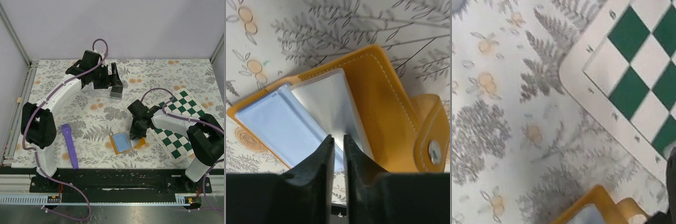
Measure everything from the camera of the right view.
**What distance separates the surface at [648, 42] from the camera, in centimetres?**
40.9

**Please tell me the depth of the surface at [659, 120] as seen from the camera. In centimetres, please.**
43.5

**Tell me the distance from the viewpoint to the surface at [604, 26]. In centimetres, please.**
37.7

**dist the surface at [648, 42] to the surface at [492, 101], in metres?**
0.161

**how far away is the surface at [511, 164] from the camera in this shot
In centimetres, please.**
35.1

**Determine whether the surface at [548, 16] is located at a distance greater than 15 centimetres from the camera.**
Yes

